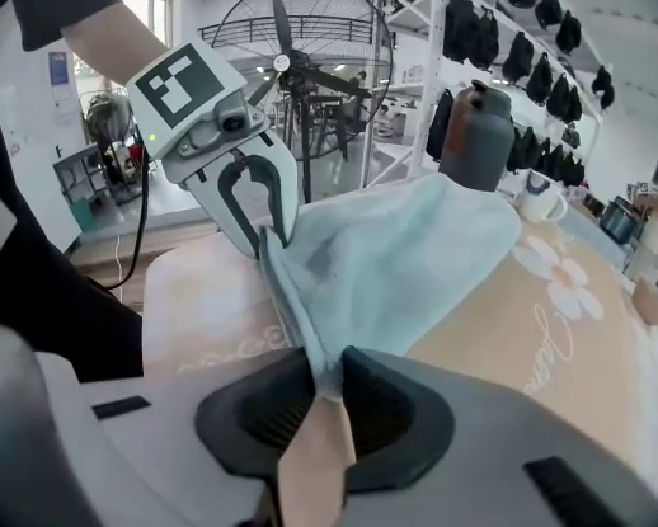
Which is closer: the spot at pixel <418, 142>, the spot at pixel <273, 287>?
Answer:
The spot at pixel <273, 287>.
Distance of the spot at pixel <464, 254> from the lens? [centimetres] A rough figure will do.
Answer:
16 cm.
Estimate the distance from the camera to the spot at pixel <426, 255>. [centimetres] A rough figure will do.
Answer:
16 cm.
If you measured straight from the spot at pixel <410, 273> to the spot at pixel <194, 348> with a ruler, what would you get? [centimetres] A rough figure will do.
Answer:
18 cm.
I want the one farther from the camera, the spot at pixel <254, 128> or the spot at pixel <194, 348>.
Answer:
The spot at pixel <254, 128>.
If you measured straight from the spot at pixel <254, 128> to the spot at pixel <273, 287> with a ruler, what would you get? [centimetres] A rough figure will do.
Answer:
14 cm.
